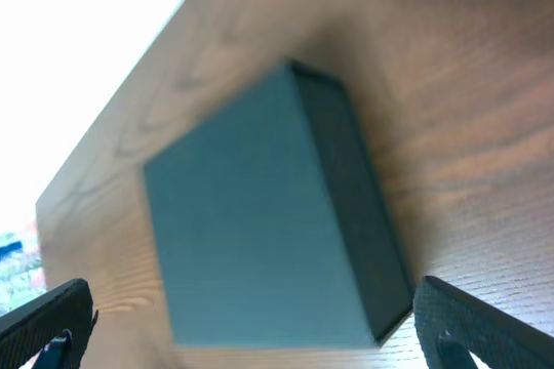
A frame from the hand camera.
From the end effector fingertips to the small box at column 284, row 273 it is 12.6 centimeters.
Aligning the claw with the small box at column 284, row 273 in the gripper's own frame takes 2.3 centimeters right and 7.2 centimeters down.
